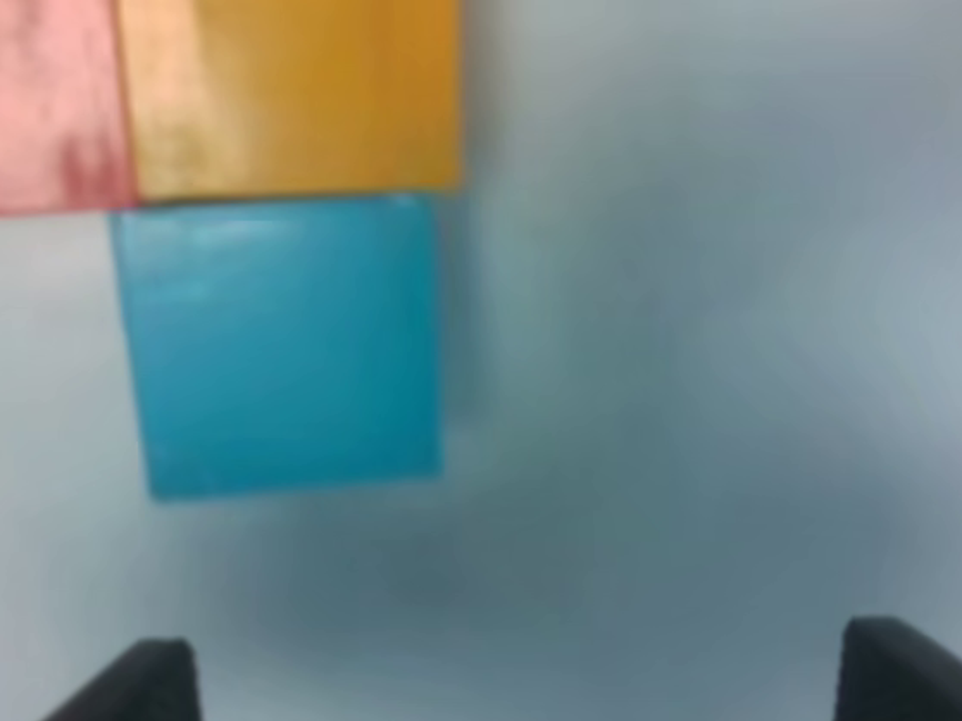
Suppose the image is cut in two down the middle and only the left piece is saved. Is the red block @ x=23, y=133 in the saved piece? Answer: yes
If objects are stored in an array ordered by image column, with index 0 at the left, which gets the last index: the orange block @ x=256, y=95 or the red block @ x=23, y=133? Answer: the orange block
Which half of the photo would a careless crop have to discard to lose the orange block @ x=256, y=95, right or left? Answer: left
